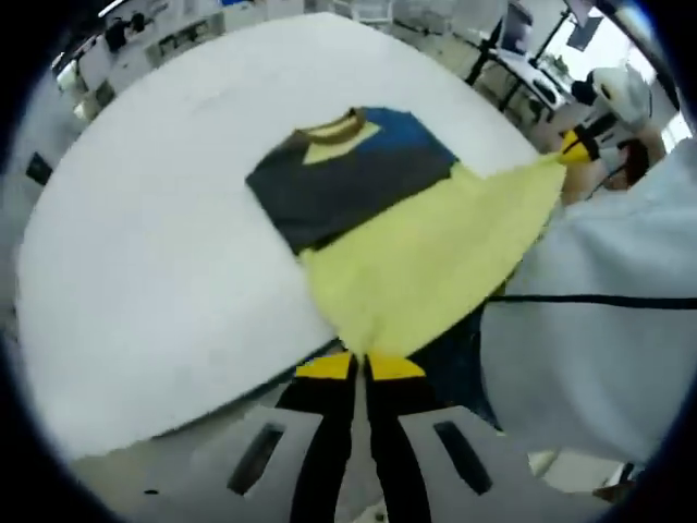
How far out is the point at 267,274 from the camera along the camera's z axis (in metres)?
0.277

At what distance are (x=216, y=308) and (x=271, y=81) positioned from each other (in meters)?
0.501

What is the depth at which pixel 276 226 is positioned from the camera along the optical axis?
294 millimetres

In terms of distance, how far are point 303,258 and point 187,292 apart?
0.175 metres

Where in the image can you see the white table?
[142,252]

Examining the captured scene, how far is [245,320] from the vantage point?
255 mm

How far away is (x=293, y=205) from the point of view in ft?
1.005

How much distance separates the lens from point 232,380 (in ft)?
0.748

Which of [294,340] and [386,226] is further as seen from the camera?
[386,226]

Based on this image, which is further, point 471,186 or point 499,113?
point 499,113

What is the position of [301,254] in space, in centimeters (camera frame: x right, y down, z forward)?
(-7.1, -0.1, 28.5)

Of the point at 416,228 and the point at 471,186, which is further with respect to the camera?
the point at 471,186

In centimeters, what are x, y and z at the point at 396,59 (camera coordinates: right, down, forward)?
(11.9, -58.9, 50.5)

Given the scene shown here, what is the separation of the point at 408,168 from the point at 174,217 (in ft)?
1.282

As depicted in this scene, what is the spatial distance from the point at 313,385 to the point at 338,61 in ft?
2.244

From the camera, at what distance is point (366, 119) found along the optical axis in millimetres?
377

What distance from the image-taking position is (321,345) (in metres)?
0.260

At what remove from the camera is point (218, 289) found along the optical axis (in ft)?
0.857
